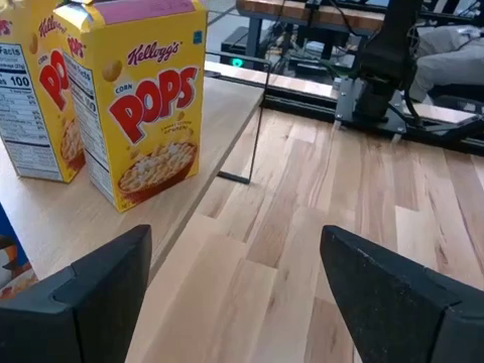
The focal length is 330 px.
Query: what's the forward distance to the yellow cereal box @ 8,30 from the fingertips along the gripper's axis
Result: 3.7 inches
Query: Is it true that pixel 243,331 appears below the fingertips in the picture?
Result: Yes
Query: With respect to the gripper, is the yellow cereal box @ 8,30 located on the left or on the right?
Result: Left
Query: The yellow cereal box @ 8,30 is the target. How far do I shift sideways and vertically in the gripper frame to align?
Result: 4.7 inches left, 2.9 inches up
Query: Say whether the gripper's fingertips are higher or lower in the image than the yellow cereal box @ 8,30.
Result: Lower
